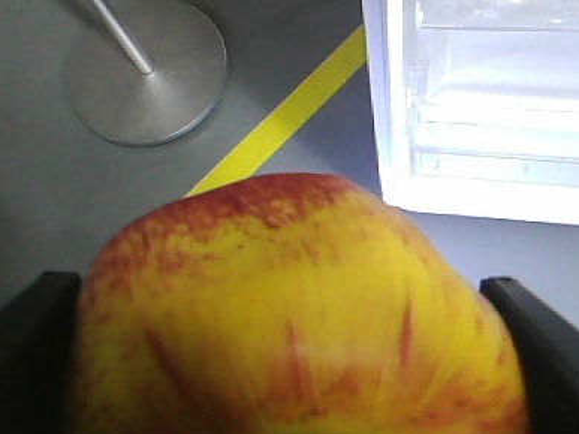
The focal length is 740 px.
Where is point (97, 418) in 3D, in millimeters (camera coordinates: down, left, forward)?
(24, 23, 93)

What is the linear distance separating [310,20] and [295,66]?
88 mm

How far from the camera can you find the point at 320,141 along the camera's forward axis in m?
1.146

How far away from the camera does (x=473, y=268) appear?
1047 mm

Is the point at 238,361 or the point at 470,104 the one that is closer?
the point at 238,361

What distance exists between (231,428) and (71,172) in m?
1.192

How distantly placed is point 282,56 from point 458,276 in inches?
44.48

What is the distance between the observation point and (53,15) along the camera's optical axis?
1.326m

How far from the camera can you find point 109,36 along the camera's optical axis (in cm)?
127.5

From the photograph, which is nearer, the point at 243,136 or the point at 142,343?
the point at 142,343

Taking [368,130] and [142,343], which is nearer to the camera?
[142,343]

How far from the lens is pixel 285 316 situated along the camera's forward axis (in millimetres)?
89

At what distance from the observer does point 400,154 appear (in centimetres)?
74.0

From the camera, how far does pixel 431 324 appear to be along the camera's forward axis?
94mm

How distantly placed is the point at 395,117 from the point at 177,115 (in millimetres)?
609

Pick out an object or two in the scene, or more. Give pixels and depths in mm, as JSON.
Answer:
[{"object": "apple", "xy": [293, 362], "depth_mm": 87}]

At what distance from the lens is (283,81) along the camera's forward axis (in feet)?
3.898

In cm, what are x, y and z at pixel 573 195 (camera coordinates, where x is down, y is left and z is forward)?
(-2.6, -33.6, 87.8)
